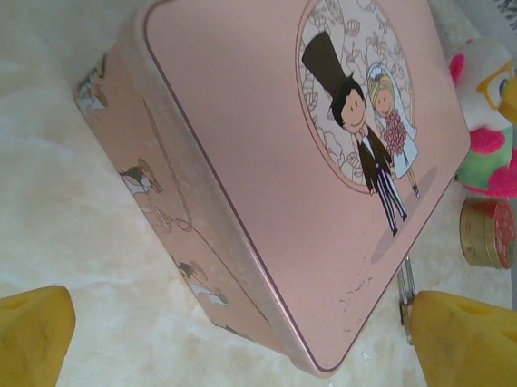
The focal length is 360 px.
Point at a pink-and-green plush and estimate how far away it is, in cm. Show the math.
Pixel: (485, 138)
Edge pixels: (487, 38), (497, 197)
Size in pixels = sqrt((497 - 487)**2 + (197 - 38)**2) = 159 px
Physical size ~ 18.7 cm
Distance from the camera = focal length * physical size / size in pixels = 360 * 18.7 / 159 = 42.3 cm
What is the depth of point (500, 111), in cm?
29.7
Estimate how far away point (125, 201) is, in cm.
19.7
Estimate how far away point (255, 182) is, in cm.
14.3
